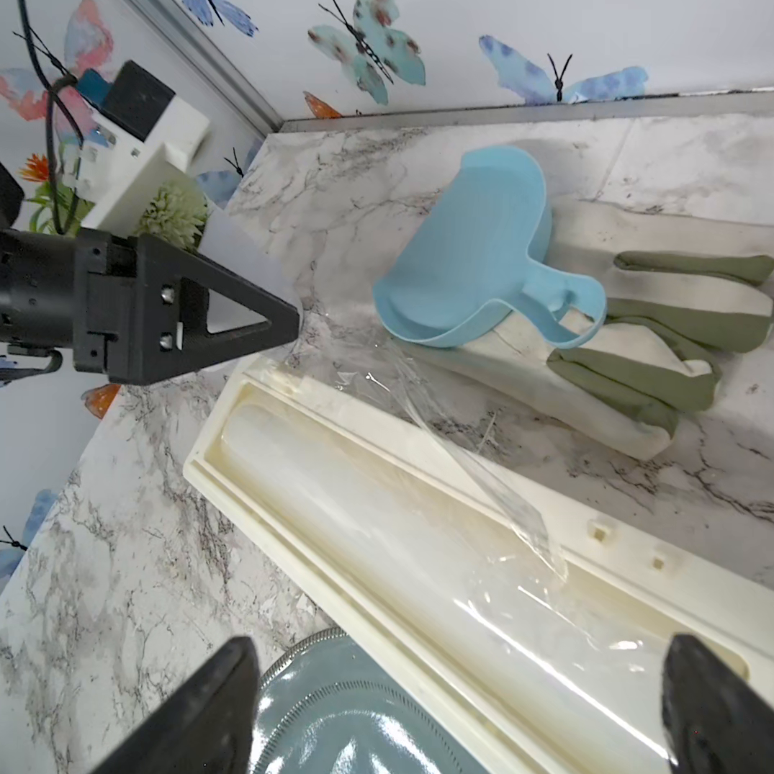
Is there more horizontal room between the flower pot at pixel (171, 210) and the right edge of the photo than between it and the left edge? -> yes
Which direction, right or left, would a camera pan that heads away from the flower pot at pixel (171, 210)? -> right
